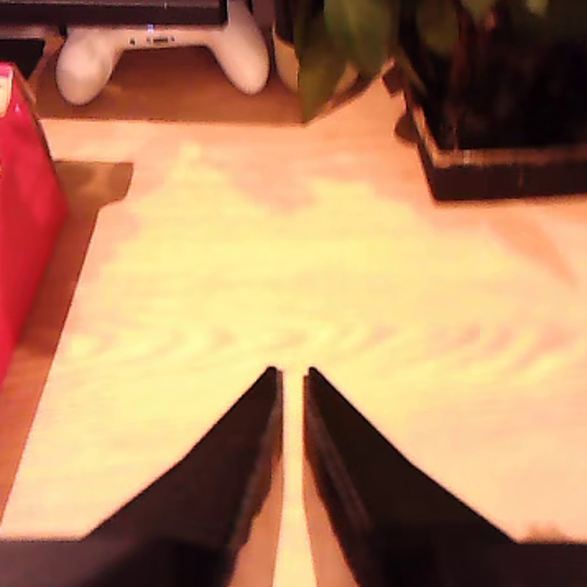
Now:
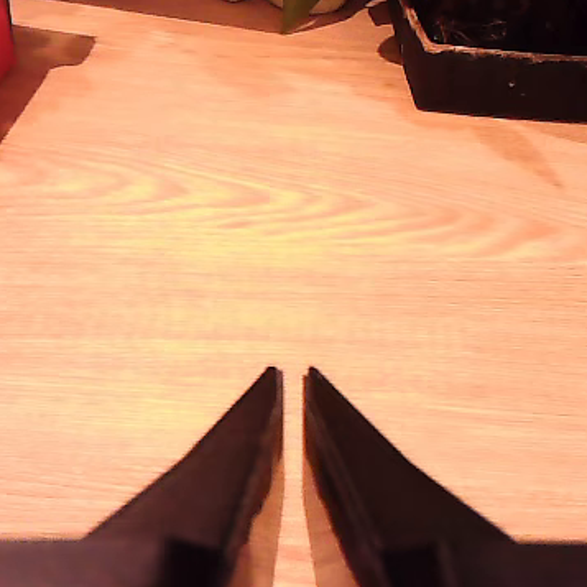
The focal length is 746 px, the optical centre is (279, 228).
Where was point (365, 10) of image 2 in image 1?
[380, 79]
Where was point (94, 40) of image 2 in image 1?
[132, 166]
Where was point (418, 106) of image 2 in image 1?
[436, 199]
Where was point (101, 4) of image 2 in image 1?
[132, 117]
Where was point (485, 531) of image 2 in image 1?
on the gripper
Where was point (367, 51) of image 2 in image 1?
[383, 135]
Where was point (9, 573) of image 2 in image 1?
on the gripper
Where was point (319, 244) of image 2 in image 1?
[357, 385]
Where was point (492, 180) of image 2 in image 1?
[509, 284]
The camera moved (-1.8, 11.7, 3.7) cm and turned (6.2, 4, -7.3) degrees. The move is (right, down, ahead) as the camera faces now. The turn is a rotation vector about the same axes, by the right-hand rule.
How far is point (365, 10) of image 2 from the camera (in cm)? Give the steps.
Match in image 1: (380, 79)
Lens distortion: small
With the camera's turn undone = (380, 79) rotated by (-6.2, -4, 7.3) degrees = (339, 172)
Disparity in y = 172 - 10 = 162 px
Pixels from centre = 172 - 228 = -56 px
Depth = (focal length * move down - pixels from centre * move ahead) / disparity = (746 * 11.7 - (-56) * 3.7) / 162 = (8728.2 - (-207.2)) / 162 = 8935.4 / 162 = 55.2 cm
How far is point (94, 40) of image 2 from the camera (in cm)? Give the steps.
Match in image 1: (132, 166)
Lens distortion: small
With the camera's turn undone = (132, 166) rotated by (-6.2, -4, 7.3) degrees = (82, 225)
Disparity in y = 225 - 40 = 185 px
Pixels from centre = 225 - 228 = -3 px
Depth = (focal length * move down - pixels from centre * move ahead) / disparity = (746 * 11.7 - (-3) * 3.7) / 185 = (8728.2 - (-11.1)) / 185 = 8739.3 / 185 = 47.2 cm
